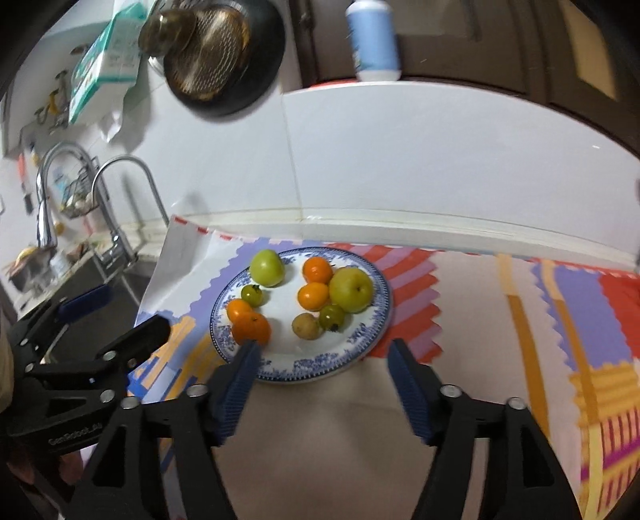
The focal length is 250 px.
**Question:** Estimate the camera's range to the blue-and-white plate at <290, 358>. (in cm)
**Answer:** 23.0 cm

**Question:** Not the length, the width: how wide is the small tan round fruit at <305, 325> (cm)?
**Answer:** 2.6 cm

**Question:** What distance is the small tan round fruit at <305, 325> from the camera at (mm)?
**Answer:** 243 mm

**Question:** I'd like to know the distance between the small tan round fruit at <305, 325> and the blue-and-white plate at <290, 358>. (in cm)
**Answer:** 3.6 cm

